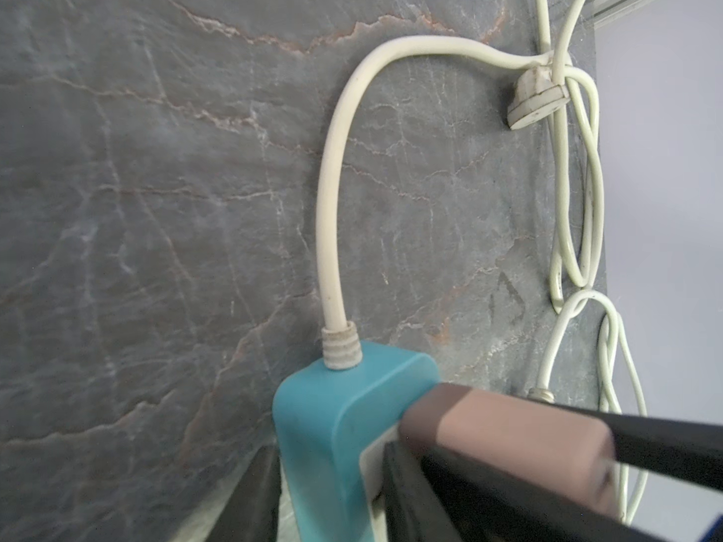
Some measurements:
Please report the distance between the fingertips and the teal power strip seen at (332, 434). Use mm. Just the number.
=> 15
